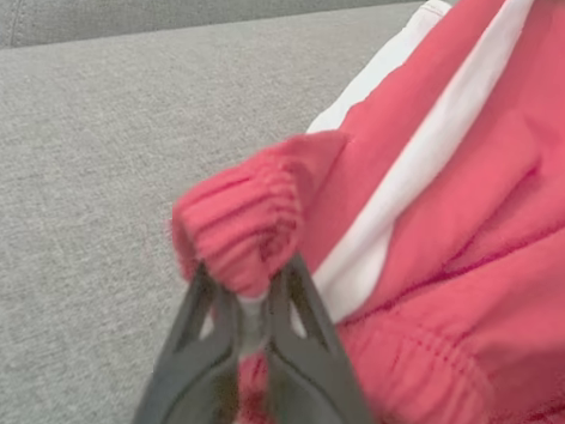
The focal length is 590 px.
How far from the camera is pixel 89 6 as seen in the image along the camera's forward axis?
0.41 m

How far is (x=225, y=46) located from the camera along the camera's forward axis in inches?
10.39

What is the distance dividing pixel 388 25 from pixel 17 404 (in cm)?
26.0

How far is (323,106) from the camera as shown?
0.24 m

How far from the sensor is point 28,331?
0.14 metres

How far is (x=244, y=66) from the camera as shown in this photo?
0.25 meters

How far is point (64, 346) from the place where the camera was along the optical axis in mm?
141

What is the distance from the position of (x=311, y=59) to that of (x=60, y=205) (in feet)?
0.46

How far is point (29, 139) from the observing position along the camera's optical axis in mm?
195

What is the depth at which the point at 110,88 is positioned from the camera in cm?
22.7

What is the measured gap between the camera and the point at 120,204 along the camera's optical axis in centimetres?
18.0

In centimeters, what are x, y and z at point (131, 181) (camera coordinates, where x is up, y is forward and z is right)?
(1.0, 18.8, -4.9)

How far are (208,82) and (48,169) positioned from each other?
0.08 metres

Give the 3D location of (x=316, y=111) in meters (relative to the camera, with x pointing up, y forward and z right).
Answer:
(0.040, 0.237, 0.014)

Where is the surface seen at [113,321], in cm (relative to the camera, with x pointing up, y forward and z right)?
(-2.8, 14.9, -4.4)
